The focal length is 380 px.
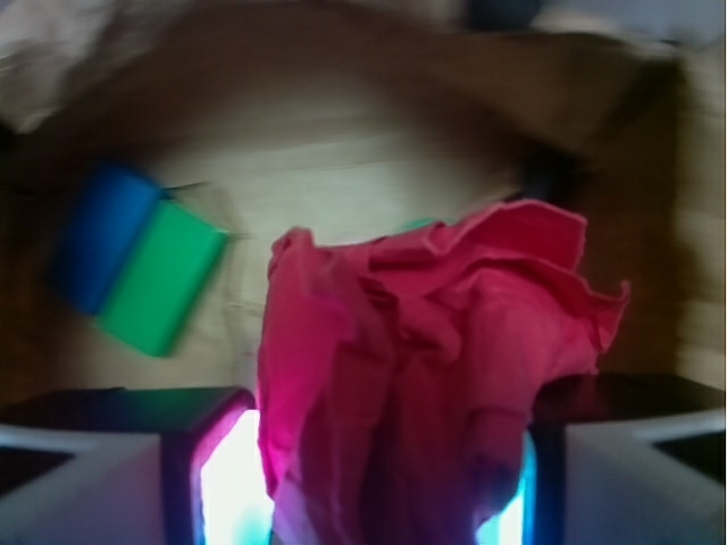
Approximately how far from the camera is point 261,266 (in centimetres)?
16.6

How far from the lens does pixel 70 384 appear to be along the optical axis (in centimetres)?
16.4

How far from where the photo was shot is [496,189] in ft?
0.540

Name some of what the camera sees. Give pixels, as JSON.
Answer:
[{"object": "red paper", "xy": [426, 363]}]

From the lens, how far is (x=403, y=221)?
0.543ft

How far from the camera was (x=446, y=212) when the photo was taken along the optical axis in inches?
6.54
